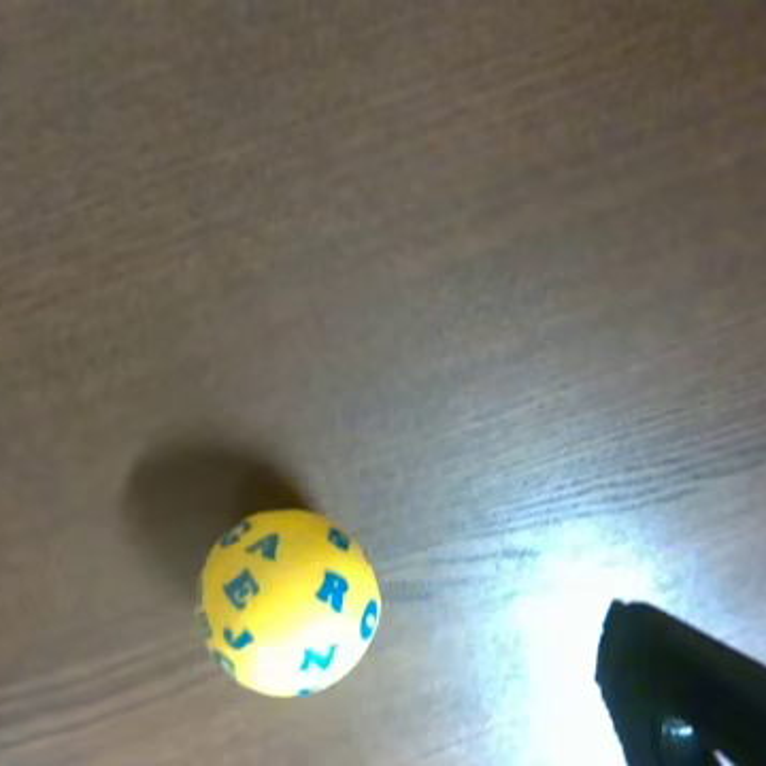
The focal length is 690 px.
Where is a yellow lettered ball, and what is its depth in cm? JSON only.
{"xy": [288, 607], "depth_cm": 22.7}
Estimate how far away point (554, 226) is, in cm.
27.9
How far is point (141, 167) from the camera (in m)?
0.259
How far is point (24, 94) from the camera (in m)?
0.251
